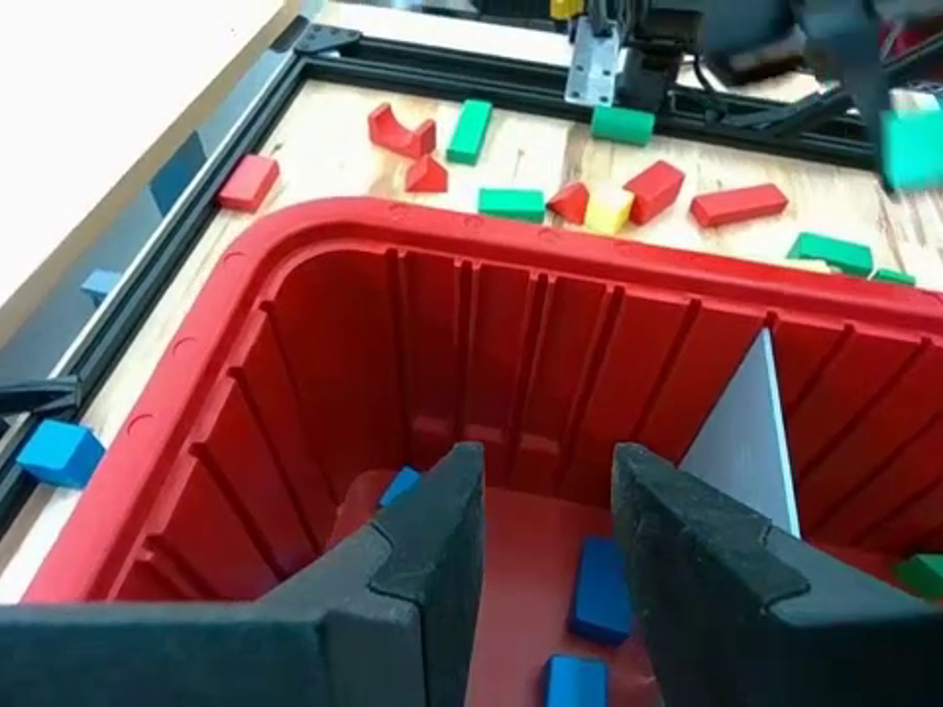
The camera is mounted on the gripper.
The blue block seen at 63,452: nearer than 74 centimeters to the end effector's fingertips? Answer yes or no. Yes
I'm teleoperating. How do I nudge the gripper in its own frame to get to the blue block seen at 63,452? Left by 26.6 centimeters, down by 12.6 centimeters, forward by 23.7 centimeters
